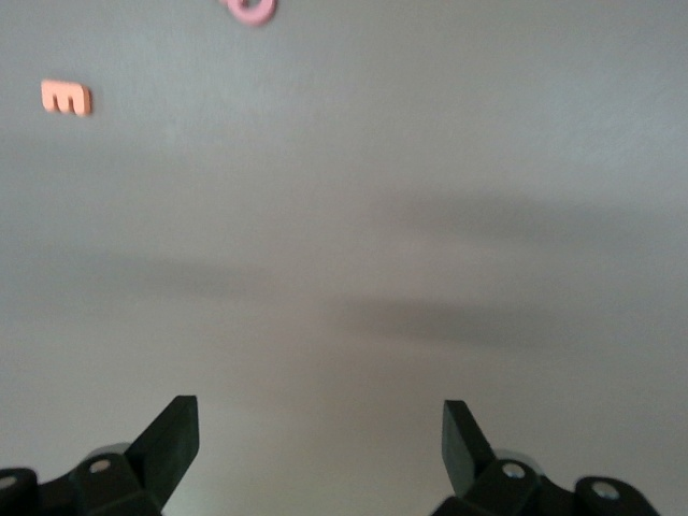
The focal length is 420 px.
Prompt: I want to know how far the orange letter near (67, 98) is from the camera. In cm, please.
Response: 31

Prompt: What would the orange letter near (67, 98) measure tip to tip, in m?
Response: 0.04

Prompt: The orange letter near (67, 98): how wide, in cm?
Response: 2

